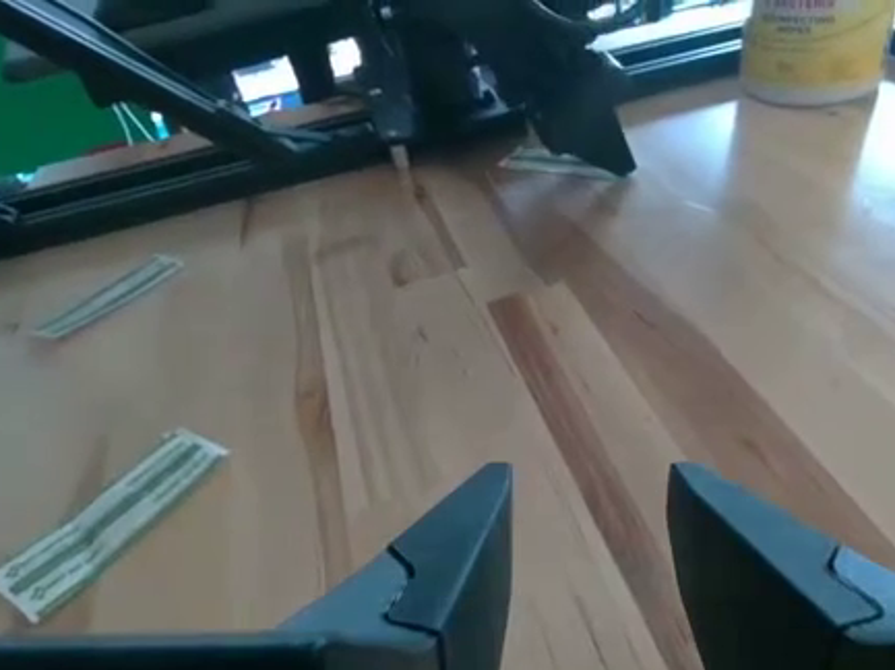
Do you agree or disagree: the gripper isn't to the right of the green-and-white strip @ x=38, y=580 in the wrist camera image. disagree
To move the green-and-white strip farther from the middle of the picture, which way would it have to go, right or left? left
